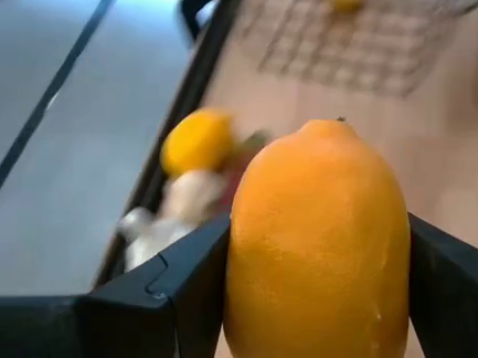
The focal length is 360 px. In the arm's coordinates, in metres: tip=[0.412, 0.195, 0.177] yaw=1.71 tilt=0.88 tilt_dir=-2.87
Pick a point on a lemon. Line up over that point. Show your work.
Lemon: pixel (315, 235)
Where the gripper would land: (318, 225)
Offset right in the image ≈ 0.001 m
Offset up in the image ≈ -0.013 m
Image right, in the arm's axes = (cos(yaw), sin(yaw)) = (cos(1.71), sin(1.71)) = (-0.139, 0.990)
Image up, in the arm's axes = (-sin(yaw), cos(yaw)) = (-0.990, -0.139)
Move = offset right × image right + offset up × image up = 0.001 × (-0.139, 0.990) + (-0.013) × (-0.990, -0.139) = (0.013, 0.003) m
New position = tip + move = (0.412, 0.195) + (0.013, 0.003) = (0.425, 0.198) m
Length of the move = √(0.013² + 0.003²) = 0.013 m
Lined up to begin with (within 0.02 m)? 0.013 < 0.02, so yes
